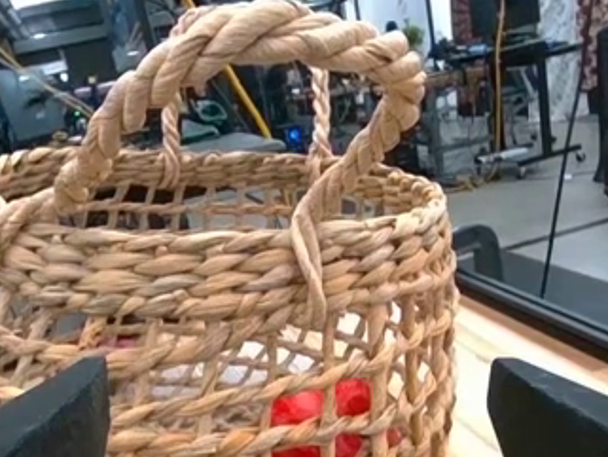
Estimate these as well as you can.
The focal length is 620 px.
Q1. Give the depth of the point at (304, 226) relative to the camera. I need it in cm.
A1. The point at (304, 226) is at a depth of 18.1 centimetres.

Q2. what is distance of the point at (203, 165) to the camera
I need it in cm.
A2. The z-distance from the camera to the point at (203, 165) is 42.9 centimetres.

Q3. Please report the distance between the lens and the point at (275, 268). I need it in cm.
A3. In this image, the depth of the point at (275, 268) is roughly 18.0 centimetres.

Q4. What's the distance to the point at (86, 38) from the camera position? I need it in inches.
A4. The depth of the point at (86, 38) is 187.0 inches.

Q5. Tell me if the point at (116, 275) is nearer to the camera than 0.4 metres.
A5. yes

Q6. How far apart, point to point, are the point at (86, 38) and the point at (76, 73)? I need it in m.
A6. The segment joining the point at (86, 38) and the point at (76, 73) has a length of 0.268 metres.

